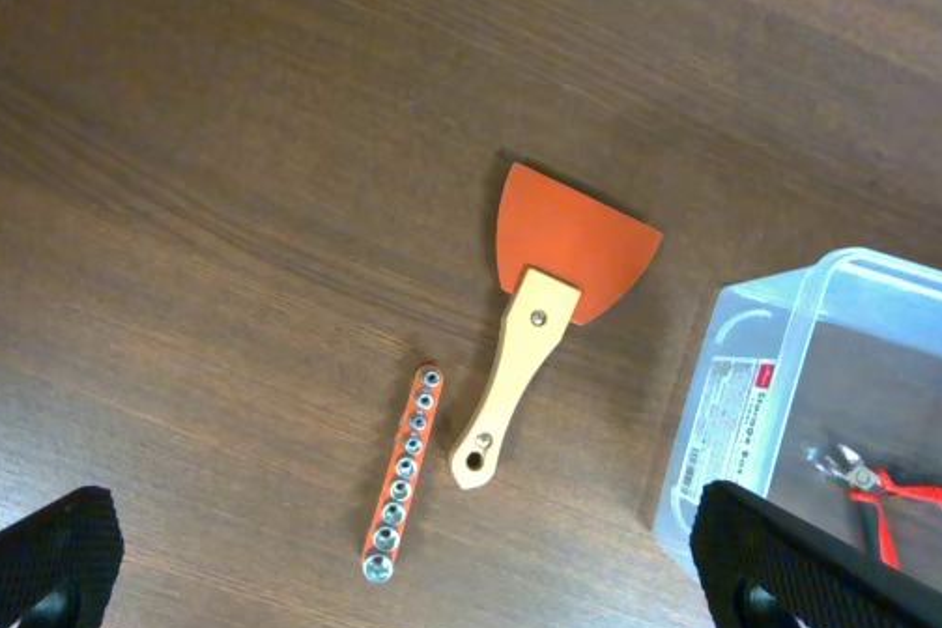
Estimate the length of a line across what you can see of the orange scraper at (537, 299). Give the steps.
Real size ≈ 17.4 cm
Edges: (453, 470), (588, 199)
Size in the image = √((588 - 453)² + (470 - 199)²) = 303 px
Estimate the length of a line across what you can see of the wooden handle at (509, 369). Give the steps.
Real size ≈ 12.6 cm
Edges: (456, 478), (555, 279)
Size in the image = √((555 - 456)² + (478 - 279)²) = 222 px
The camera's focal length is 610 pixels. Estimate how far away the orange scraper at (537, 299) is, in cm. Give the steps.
Distance from the camera = focal length · real size / size in the image = 610 · 17.4 / 303 = 35.0 cm
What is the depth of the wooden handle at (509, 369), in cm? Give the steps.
Distance from the camera = focal length · real size / size in the image = 610 · 12.6 / 222 = 34.6 cm
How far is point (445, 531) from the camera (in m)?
0.353
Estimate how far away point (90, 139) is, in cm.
34.9
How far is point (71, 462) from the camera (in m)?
0.340
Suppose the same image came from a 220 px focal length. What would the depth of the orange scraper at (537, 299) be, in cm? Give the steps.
Distance from the camera = focal length · real size / size in the image = 220 · 17.4 / 303 = 12.6 cm
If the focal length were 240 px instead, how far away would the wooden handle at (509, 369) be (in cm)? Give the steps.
Distance from the camera = focal length · real size / size in the image = 240 · 12.6 / 222 = 13.6 cm
